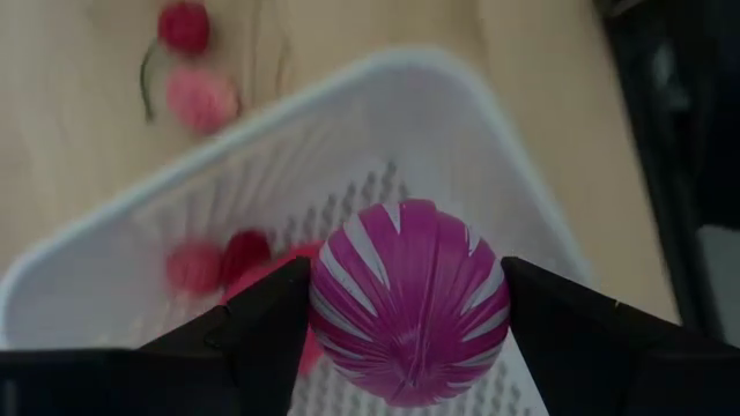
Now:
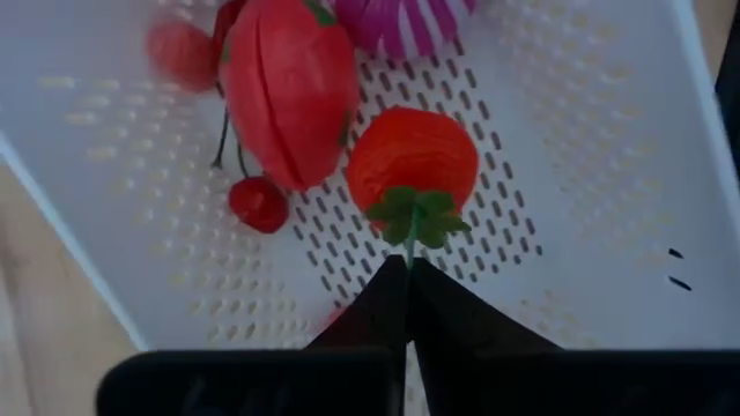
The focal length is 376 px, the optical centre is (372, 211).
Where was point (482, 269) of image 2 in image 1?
hidden
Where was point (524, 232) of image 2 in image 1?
hidden
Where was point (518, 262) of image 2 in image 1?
hidden
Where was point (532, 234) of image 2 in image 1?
hidden
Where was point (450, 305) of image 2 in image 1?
on the gripper
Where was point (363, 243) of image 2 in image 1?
hidden
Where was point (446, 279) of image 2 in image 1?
on the gripper
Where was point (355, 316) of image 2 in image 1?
on the gripper
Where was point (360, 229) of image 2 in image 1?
hidden
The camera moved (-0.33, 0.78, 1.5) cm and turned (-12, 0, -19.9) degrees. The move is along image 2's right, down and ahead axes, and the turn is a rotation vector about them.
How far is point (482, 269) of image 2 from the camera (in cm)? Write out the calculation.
In image 1: hidden, so can't triangulate
Depth by eye ~ 18.1 cm
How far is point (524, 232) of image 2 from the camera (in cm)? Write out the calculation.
In image 1: hidden, so can't triangulate
Depth by eye ~ 17.4 cm
